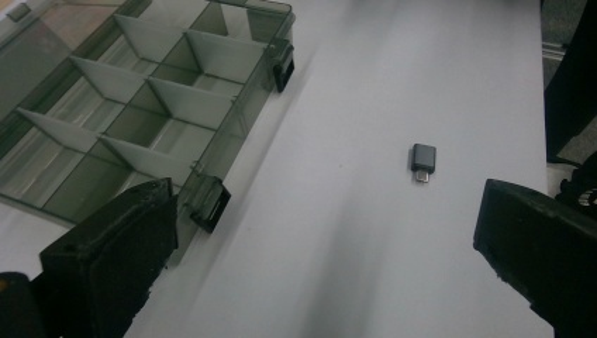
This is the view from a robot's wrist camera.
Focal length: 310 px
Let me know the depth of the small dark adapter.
Approx. 20.0 centimetres.
